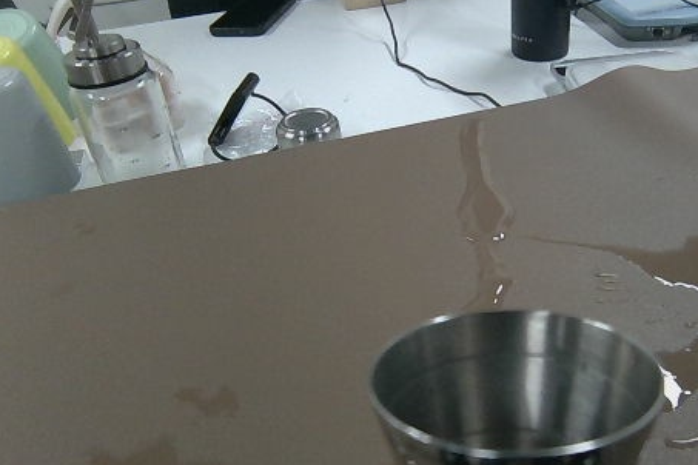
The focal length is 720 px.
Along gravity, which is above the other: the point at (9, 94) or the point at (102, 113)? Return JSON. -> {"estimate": "point at (9, 94)"}
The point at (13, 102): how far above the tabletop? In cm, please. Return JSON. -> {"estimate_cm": 4.5}
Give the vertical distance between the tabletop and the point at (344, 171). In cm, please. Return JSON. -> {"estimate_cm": 0.0}
